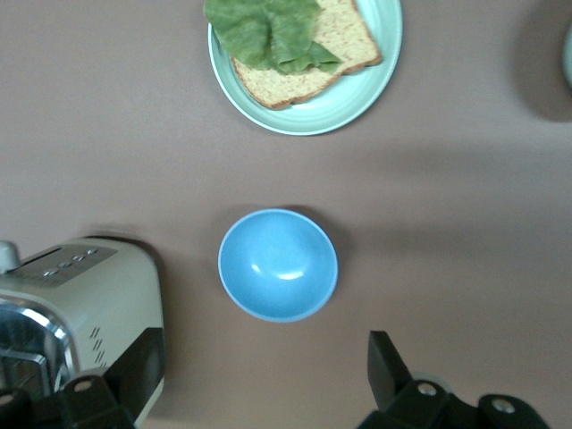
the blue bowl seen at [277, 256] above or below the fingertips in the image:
above
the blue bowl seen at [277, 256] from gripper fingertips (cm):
26.9
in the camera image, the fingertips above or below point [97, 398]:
above
